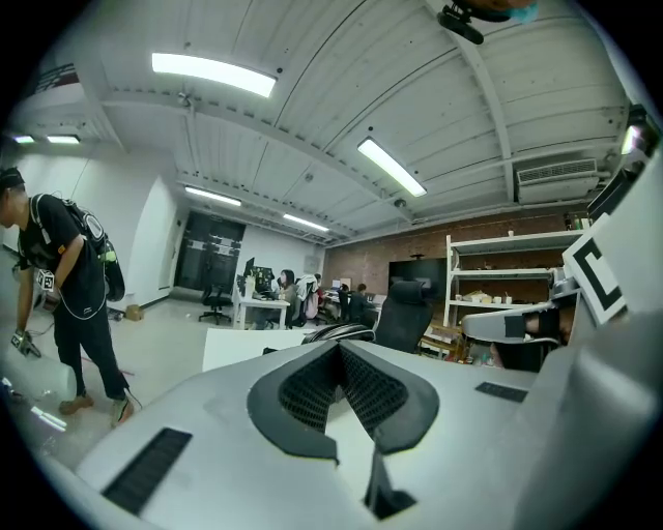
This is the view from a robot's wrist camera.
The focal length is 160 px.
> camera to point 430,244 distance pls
2867 millimeters or so.
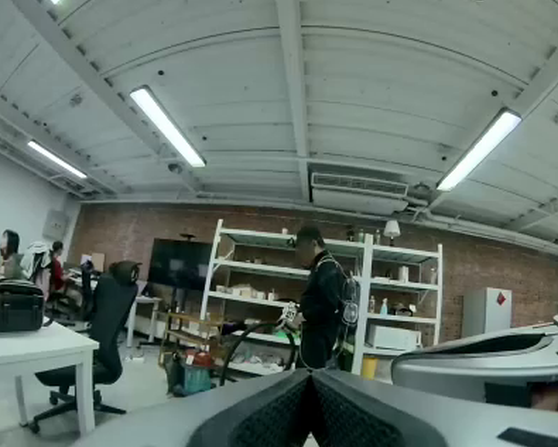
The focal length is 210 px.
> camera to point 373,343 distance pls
1985 millimeters or so.
